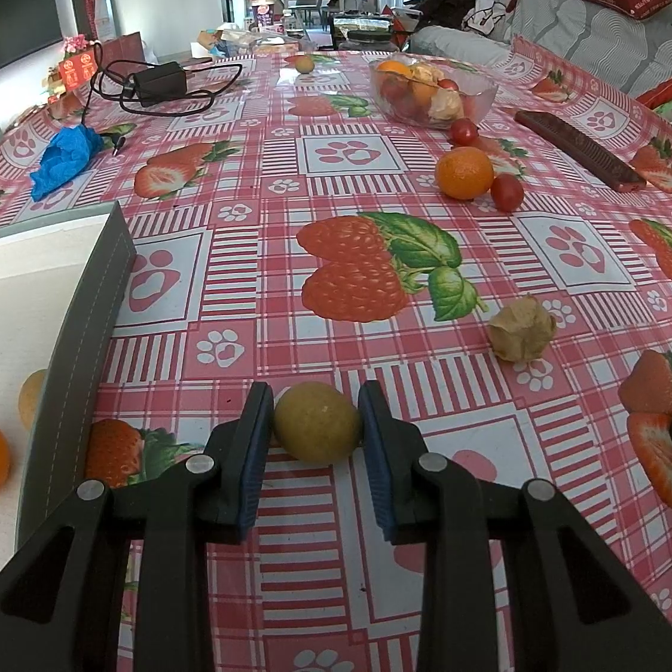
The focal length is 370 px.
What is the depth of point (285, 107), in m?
0.333
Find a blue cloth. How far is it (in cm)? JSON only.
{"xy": [69, 152], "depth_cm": 28.1}
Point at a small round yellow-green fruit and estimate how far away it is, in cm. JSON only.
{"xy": [317, 424], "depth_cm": 10.1}
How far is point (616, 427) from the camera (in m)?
0.108
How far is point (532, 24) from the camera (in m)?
1.474
